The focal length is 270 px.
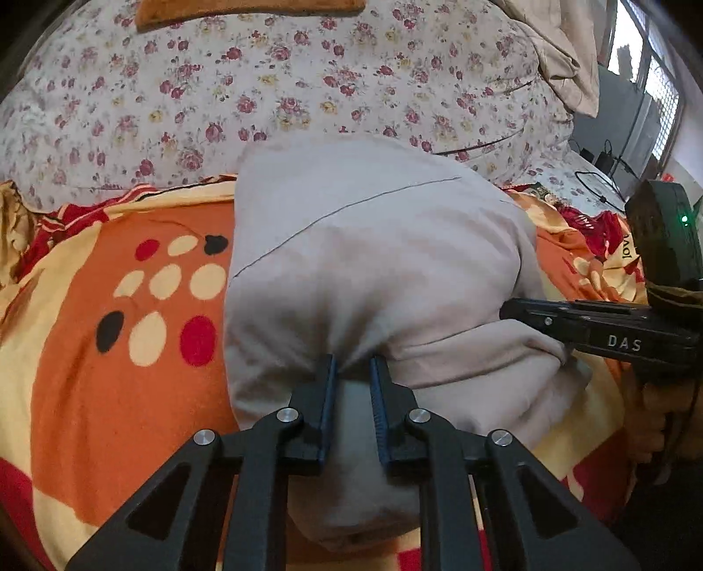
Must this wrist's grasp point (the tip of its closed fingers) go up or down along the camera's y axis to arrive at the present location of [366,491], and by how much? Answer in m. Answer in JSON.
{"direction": "down", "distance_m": 0.032}

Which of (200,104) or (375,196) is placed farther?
(200,104)

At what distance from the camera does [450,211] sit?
0.149 meters

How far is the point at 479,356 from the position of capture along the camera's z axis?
0.112 metres

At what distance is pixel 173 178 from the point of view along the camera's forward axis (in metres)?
0.285

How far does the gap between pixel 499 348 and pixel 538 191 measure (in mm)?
467

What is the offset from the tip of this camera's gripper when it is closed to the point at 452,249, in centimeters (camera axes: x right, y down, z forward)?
(5.3, -5.9, 0.4)

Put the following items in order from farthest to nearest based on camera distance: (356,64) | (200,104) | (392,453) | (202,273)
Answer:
(356,64) → (200,104) → (202,273) → (392,453)

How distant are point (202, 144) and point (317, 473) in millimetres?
383

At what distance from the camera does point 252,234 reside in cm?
13.8

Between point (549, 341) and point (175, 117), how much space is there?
46.5cm

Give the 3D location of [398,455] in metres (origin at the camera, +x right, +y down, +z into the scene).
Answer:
(0.013, 0.046, 0.067)

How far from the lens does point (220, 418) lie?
11.0 cm

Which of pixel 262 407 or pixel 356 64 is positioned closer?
pixel 262 407

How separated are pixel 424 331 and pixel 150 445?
0.144m

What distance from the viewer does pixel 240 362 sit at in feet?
0.343

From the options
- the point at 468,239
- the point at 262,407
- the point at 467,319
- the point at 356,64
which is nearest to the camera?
the point at 262,407

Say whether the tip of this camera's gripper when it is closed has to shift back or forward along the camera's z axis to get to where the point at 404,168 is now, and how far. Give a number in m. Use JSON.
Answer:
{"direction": "forward", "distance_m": 0.049}

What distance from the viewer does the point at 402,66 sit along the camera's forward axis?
345 millimetres

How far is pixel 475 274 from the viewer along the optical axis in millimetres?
132

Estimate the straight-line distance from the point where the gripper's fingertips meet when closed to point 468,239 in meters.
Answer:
0.095

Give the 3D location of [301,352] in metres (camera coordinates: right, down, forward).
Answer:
(-0.021, 0.024, 0.110)

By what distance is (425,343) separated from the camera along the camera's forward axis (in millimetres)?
114

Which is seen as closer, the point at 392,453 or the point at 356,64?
the point at 392,453

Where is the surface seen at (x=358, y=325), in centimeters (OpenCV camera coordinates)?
(0.3, 1.3, 11.3)

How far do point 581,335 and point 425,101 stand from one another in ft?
1.437

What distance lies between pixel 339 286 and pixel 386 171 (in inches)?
3.97
